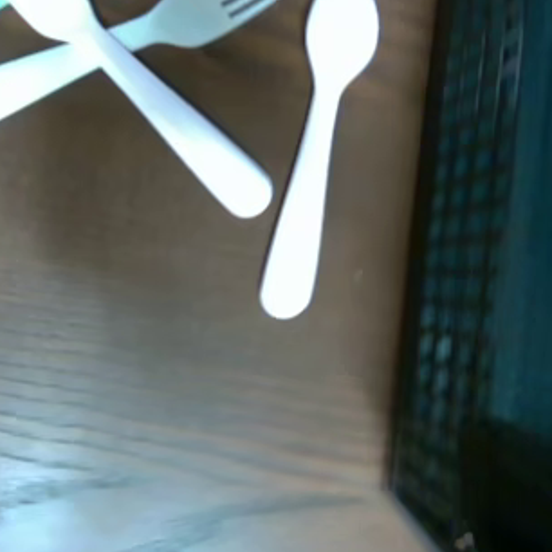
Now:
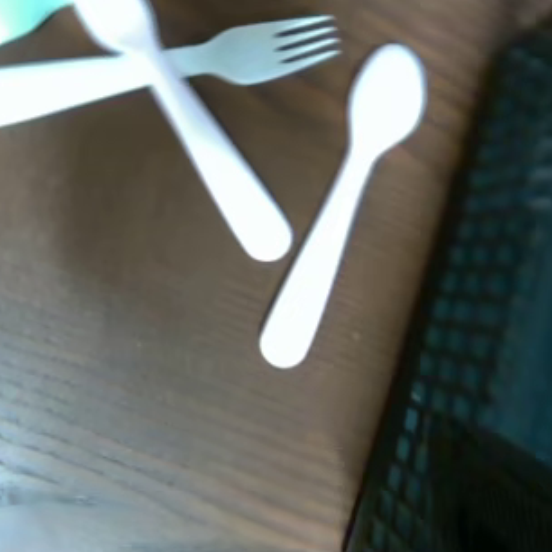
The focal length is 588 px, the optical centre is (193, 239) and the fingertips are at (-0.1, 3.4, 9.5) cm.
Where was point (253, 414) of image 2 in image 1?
[269, 368]
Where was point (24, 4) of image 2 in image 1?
out of view
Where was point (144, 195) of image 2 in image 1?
[118, 175]
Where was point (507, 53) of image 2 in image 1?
out of view
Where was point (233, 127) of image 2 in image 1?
[192, 91]
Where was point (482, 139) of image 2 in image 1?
[446, 51]
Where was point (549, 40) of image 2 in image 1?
out of view
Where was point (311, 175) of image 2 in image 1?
[282, 123]
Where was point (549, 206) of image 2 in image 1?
[514, 99]
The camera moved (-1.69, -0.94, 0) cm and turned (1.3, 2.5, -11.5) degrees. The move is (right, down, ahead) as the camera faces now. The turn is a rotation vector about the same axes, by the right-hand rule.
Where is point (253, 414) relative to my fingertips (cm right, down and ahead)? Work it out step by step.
Match in image 1: (269, 368)
Lens distortion: small
Without the rotation = (269, 368) rotated by (-1.3, -2.5, 11.5) degrees = (215, 392)
Disparity in x = 215 - 253 = -38 px
Pixels from centre = 215 - 193 = 22 px
Depth = (focal length × move right - pixels from centre × move ahead) / disparity = (588 × (-1.69) - 22 × 0) / (-38) = (-993.72 - 0) / (-38) = -993.72 / (-38) = 26.2 cm
Right of the camera = (x - centre x) × depth / focal length = (253 - 193) × 26.2 / 588 = 2.7 cm
Down from the camera = (y - centre y) × depth / focal length = (414 - 239) × 26.2 / 588 = 7.8 cm
Offset = (right, down, depth) - fingertips = (2.7, 7.8, 26.2) - (-0.1, 3.4, 9.5) = (2.8, 4.4, 16.7) cm
Is that point where the fingertips would close? no
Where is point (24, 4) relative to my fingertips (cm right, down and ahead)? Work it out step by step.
Match in image 1: out of view, so can't triangulate
Estimated depth ≈ 23.6 cm
Right of the camera = (x - centre x) × depth / focal length = (24 - 193) × 23.6 / 588 = -6.8 cm
Down from the camera = (y - centre y) × depth / focal length = (4 - 239) × 23.6 / 588 = -9.4 cm
Offset = (right, down, depth) - fingertips = (-6.8, -9.4, 23.6) - (-0.1, 3.4, 9.5) = (-6.7, -12.8, 14.1) cm
Is that point where the fingertips would close? no
